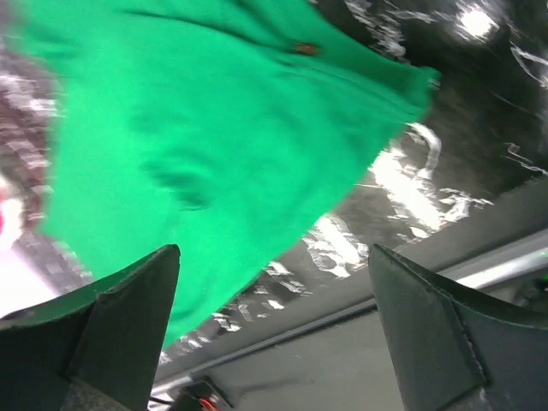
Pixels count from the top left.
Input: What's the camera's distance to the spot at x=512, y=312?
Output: ~7.5 cm
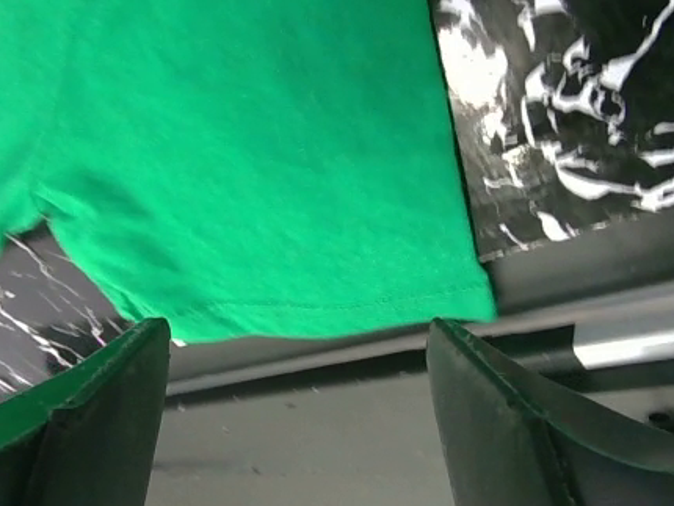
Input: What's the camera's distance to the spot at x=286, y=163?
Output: ~18.7 cm
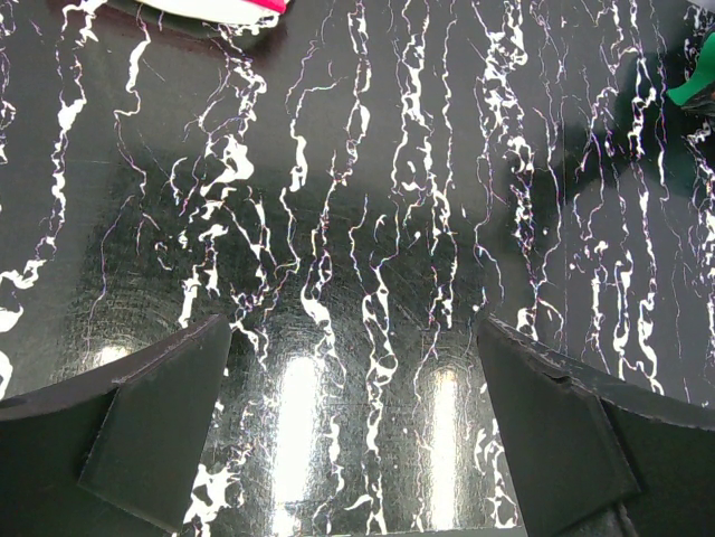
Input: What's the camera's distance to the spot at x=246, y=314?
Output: ~34.4 cm
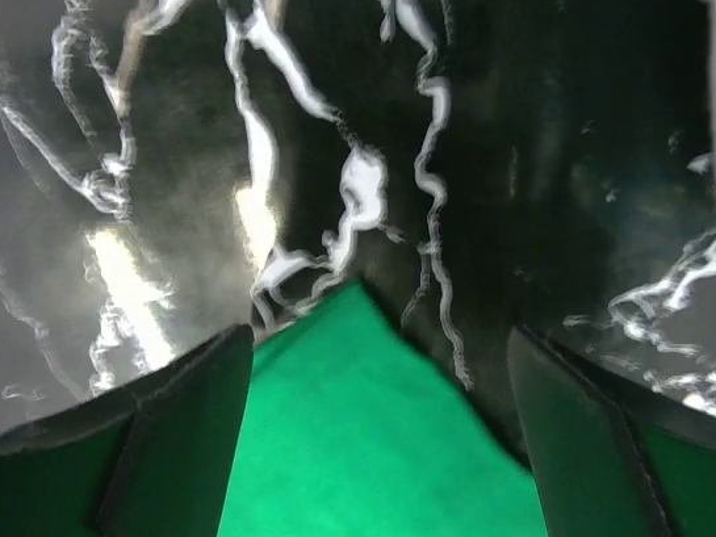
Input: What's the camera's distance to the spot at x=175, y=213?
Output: ~14.8 cm
